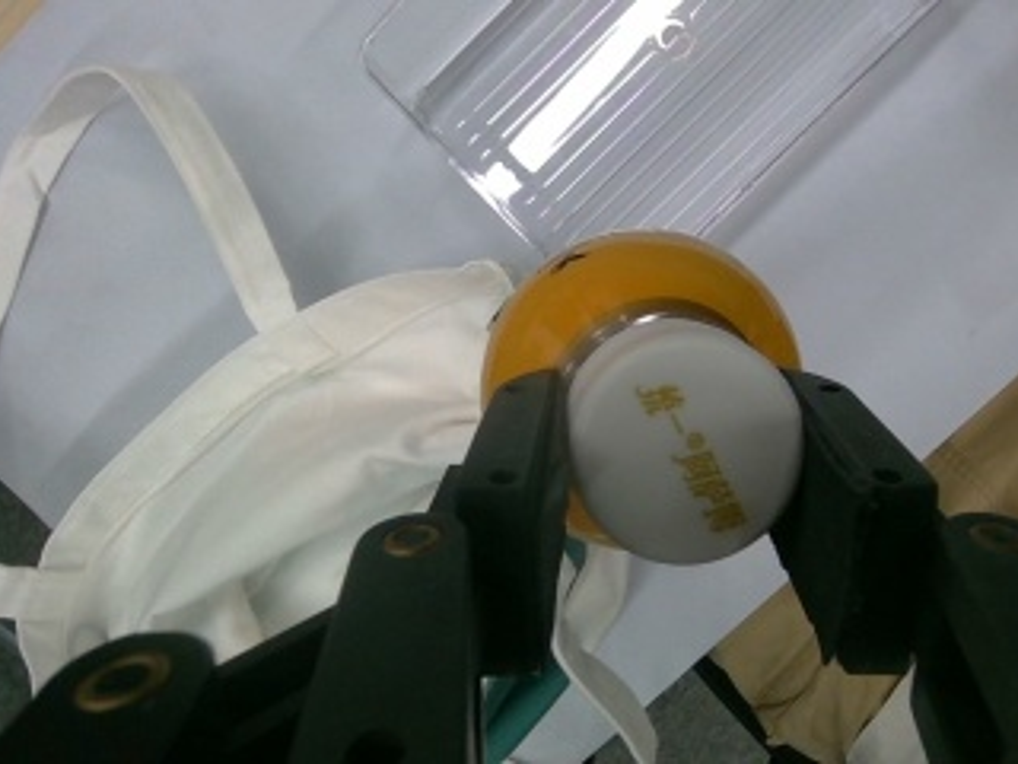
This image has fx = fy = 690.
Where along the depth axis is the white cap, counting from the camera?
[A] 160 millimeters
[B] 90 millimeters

[B] 90 millimeters

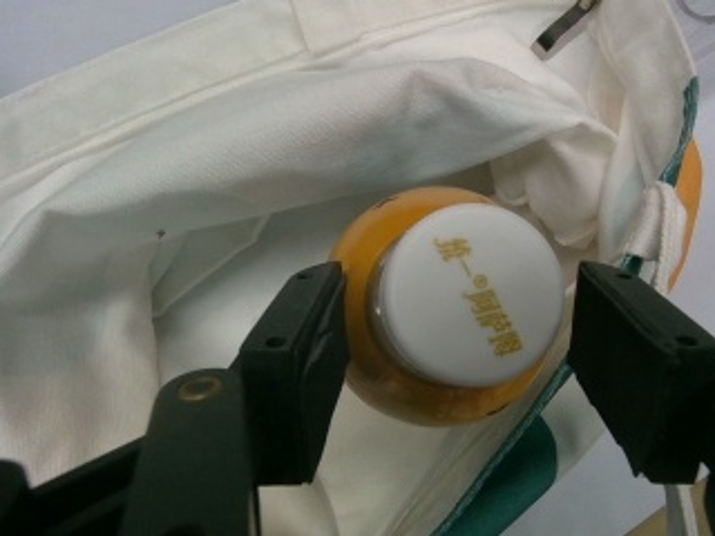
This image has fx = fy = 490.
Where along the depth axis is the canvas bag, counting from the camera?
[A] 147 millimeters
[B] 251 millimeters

[A] 147 millimeters

